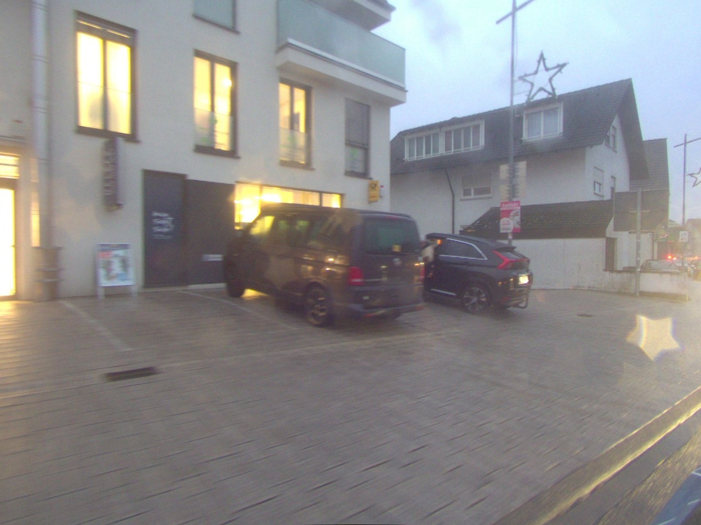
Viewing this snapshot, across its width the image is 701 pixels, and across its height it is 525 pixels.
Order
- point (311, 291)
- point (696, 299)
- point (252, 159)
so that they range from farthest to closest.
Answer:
point (696, 299)
point (252, 159)
point (311, 291)

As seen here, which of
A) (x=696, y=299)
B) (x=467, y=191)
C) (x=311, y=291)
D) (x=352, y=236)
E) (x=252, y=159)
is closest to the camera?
(x=352, y=236)

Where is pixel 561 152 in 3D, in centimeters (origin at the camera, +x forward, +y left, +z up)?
(2146, -1050, 527)

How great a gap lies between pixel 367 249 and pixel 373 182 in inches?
327

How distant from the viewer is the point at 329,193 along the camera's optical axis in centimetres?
1439

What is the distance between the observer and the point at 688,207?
989 inches

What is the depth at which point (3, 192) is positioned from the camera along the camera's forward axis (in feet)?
27.9

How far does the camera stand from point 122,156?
29.2 feet

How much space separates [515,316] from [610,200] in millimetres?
13312

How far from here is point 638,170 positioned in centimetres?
2817

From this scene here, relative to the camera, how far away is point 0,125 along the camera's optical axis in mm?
8339

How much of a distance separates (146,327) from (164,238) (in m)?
4.80

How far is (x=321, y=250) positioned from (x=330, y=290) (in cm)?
68

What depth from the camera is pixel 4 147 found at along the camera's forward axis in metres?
8.39

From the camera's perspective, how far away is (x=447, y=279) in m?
9.91

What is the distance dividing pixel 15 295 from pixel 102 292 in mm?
1490

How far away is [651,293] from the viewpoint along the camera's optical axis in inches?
648

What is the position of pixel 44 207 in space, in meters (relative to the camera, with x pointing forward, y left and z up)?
(8.44, 5.88, 1.03)

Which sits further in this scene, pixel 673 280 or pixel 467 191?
pixel 467 191

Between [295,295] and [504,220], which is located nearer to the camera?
[295,295]

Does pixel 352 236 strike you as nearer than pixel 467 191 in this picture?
Yes

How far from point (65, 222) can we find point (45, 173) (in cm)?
110

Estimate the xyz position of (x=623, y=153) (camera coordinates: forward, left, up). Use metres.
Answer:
(25.62, -16.27, 6.25)
